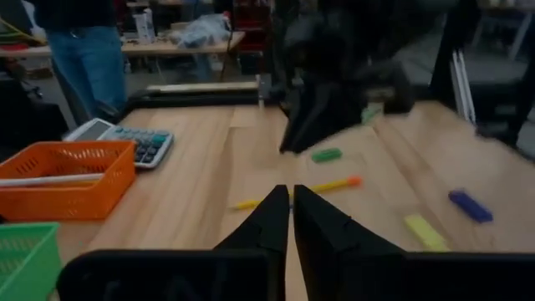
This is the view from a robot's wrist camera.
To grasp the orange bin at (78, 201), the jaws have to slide left.
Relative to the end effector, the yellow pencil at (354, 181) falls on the right.
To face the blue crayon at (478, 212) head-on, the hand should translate 23 centimetres right and 12 centimetres down.
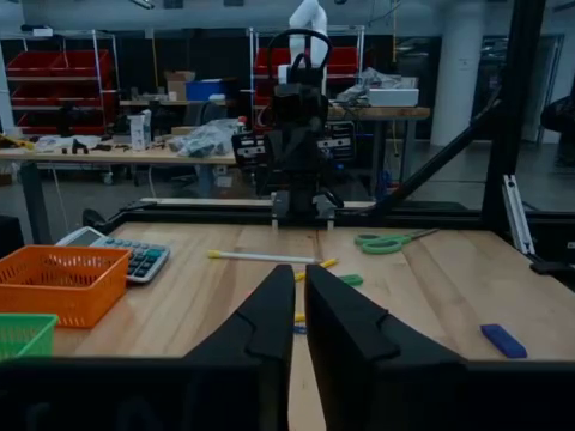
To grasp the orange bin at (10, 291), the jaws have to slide left.
